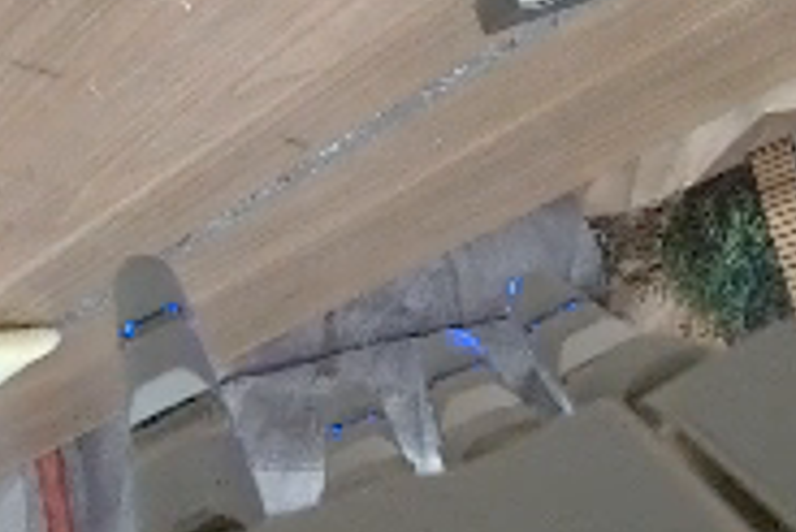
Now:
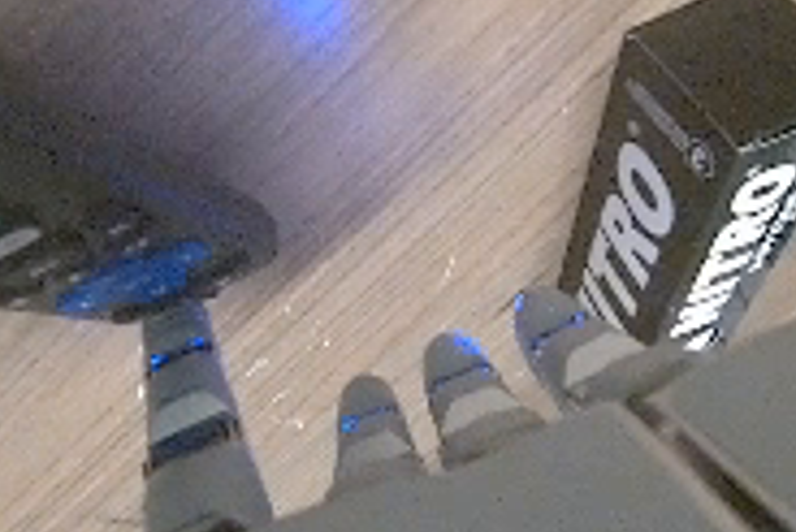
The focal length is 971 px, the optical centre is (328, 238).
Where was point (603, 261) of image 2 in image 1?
out of view
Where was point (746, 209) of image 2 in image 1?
out of view
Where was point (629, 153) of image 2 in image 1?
out of view
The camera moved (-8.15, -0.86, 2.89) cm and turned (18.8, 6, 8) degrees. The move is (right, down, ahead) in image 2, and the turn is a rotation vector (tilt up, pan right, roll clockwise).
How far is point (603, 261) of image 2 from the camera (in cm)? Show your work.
Same point in image 1: out of view, so can't triangulate
Estimated depth: about 29.8 cm
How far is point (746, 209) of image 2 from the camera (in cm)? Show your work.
Same point in image 1: out of view, so can't triangulate
Estimated depth: about 24.4 cm
